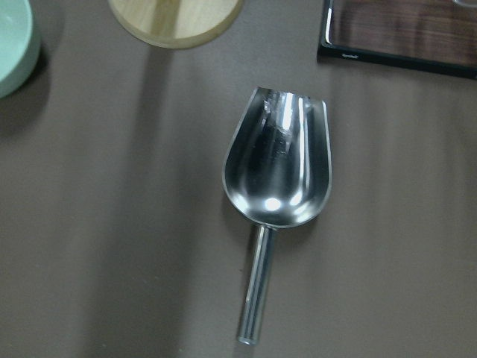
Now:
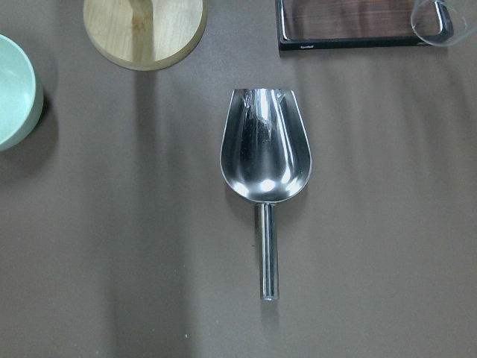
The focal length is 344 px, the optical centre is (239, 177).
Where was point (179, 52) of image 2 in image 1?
[204, 34]
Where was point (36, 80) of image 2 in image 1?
[33, 30]
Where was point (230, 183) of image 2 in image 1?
[230, 193]
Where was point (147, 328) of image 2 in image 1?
[99, 341]
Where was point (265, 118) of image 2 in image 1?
[286, 127]
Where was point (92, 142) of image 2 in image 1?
[84, 114]
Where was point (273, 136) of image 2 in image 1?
[291, 150]
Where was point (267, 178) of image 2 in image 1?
[274, 196]
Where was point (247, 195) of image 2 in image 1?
[246, 211]
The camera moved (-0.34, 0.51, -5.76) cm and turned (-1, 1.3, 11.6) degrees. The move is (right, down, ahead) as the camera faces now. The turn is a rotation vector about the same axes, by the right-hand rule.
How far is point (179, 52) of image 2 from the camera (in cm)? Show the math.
In image 1: (204, 34)
Lens distortion: small
Corrected for the turn = (204, 34) rotated by (1, -1.3, -11.6) degrees = (167, 37)
Disparity in y = 37 − 52 = -15 px
Pixels from centre = 37 − 177 = -140 px
Depth = (focal length × move down − pixels from centre × move ahead) ÷ disparity = (344 × 0.51 − (-140) × (-5.76)) ÷ (-15) = (175.44 − 806.4) ÷ (-15) = -630.96 ÷ (-15) = 42.1 cm
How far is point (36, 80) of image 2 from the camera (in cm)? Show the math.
In image 1: (33, 30)
Lens distortion: small
Corrected for the turn = (33, 30) rotated by (1, -1.3, -11.6) degrees = (-6, 67)
Disparity in x = -6 − 36 = -42 px
Pixels from centre = -6 − 239 = -245 px
Depth = (focal length × move right − pixels from centre × move ahead) ÷ disparity = (344 × (-0.34) − (-245) × (-5.76)) ÷ (-42) = (-116.96 − 1411.2) ÷ (-42) = -1528.16 ÷ (-42) = 36.4 cm
